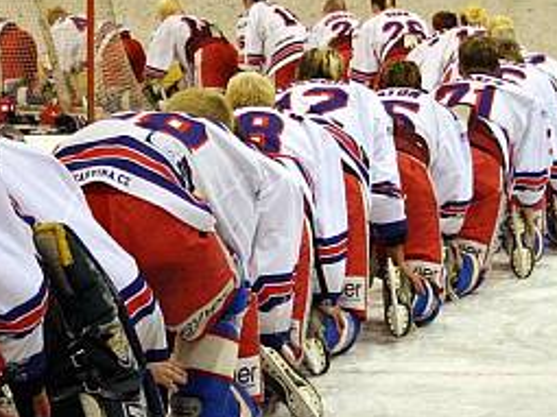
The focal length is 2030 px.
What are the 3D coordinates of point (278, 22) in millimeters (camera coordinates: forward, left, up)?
(13040, 1, 1189)

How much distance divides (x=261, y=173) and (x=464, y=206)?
2279mm

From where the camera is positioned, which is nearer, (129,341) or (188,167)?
(129,341)

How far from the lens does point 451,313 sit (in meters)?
6.47

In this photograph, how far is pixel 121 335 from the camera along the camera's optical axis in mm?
3245

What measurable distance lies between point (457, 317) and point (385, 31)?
16.9ft

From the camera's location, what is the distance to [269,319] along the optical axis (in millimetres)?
4621

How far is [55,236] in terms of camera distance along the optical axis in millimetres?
3191

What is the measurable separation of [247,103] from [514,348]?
117cm

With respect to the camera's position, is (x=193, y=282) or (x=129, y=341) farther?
(x=193, y=282)

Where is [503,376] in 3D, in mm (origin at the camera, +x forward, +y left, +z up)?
(5401, -590, -443)

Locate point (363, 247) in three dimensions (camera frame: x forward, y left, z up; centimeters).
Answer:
(566, -24, -11)

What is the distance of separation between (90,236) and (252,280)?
1.12 m

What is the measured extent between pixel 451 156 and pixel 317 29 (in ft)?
21.4

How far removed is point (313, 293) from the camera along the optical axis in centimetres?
547

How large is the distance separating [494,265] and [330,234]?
2.46 metres

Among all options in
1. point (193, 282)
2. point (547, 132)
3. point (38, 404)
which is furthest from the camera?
point (547, 132)

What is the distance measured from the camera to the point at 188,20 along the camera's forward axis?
13.5 meters

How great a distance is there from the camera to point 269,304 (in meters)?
4.58

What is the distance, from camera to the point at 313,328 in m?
5.46

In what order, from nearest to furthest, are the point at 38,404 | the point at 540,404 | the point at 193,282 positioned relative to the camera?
the point at 38,404 < the point at 193,282 < the point at 540,404

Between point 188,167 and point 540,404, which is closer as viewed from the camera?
point 188,167

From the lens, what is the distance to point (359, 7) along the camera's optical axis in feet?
52.1
